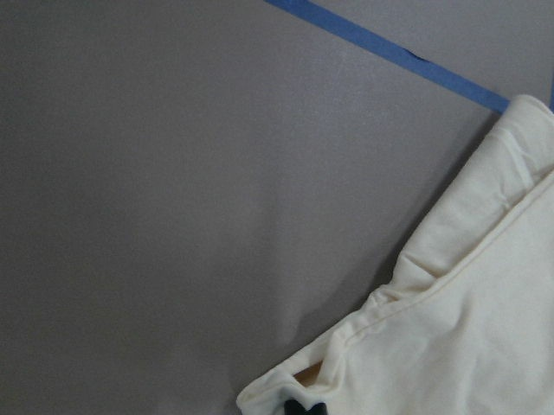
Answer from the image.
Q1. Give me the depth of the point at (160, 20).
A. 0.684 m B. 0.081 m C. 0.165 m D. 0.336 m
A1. C

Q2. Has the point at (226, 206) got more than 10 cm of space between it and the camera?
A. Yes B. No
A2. A

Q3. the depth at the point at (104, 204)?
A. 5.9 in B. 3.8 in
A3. A

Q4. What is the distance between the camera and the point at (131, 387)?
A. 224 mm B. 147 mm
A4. B

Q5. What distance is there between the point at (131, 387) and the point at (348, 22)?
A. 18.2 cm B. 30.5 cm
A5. A

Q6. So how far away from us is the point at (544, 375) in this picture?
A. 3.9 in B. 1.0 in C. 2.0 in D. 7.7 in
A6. D

